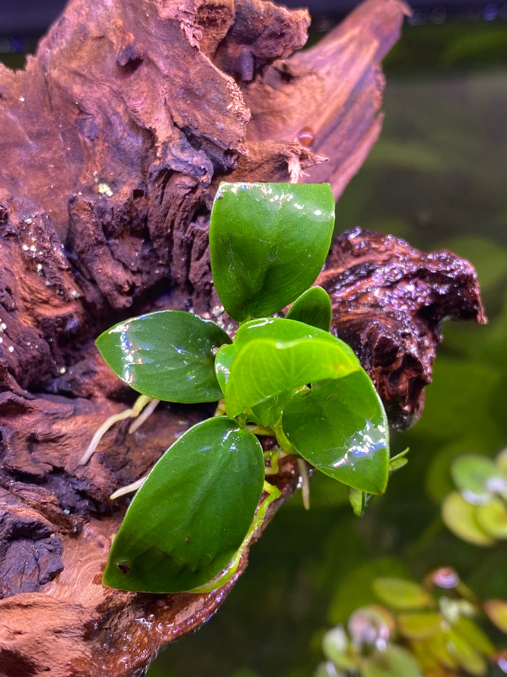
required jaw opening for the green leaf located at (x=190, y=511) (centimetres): 1.3
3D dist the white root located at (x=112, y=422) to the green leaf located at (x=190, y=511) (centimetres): 2.3
